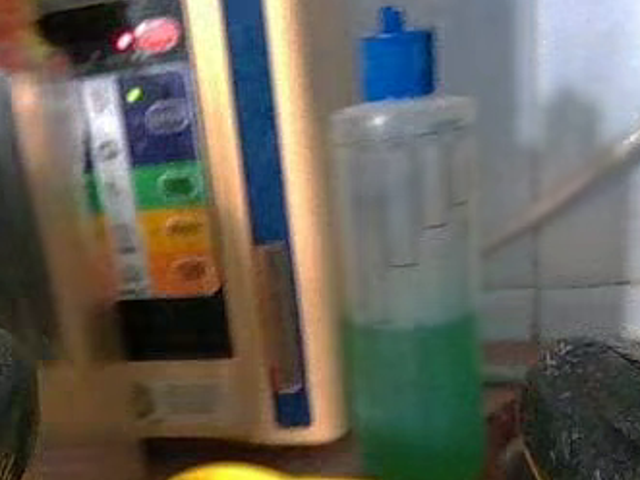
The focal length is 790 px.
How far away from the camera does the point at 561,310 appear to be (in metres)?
0.51

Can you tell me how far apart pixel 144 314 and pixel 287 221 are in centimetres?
8.1

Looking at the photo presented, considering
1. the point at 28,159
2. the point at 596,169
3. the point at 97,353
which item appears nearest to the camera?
the point at 28,159

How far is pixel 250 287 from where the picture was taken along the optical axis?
1.135 feet

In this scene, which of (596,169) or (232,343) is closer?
(232,343)

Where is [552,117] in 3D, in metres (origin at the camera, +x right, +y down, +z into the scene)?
(0.135, -0.071, 0.489)

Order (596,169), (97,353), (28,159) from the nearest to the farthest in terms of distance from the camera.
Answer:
1. (28,159)
2. (97,353)
3. (596,169)

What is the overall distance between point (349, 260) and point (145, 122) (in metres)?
0.10

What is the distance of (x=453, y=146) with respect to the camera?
1.062 ft

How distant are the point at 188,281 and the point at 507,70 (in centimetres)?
24.7

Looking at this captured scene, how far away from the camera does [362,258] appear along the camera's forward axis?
33.3 centimetres

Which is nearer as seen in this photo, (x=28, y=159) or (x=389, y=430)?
(x=28, y=159)

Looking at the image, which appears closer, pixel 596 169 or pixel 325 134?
pixel 325 134

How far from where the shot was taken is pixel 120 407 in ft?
1.18

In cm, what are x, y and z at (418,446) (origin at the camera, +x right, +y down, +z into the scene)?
(4.3, 9.2, 34.7)

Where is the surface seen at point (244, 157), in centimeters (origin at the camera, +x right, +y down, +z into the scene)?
(-3.2, -3.4, 33.3)

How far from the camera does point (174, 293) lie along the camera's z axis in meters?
0.35

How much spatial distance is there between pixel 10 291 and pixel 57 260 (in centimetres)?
2.3

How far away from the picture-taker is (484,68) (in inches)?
19.25

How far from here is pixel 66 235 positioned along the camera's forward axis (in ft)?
1.05

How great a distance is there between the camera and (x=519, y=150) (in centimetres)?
49.5

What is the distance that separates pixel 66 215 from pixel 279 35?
0.11 m

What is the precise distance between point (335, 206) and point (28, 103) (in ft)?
0.43
